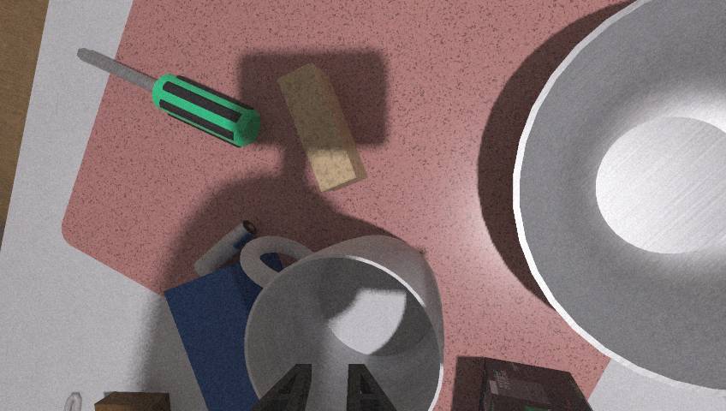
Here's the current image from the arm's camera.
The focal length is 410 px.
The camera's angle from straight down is 13°.
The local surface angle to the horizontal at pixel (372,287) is 0°.
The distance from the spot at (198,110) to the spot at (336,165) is 10.3 cm.
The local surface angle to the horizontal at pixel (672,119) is 3°.
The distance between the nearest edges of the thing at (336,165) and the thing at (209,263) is 6.5 cm.
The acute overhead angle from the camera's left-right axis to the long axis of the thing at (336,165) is 68°.
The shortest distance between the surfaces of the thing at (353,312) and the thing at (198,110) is 6.8 cm.
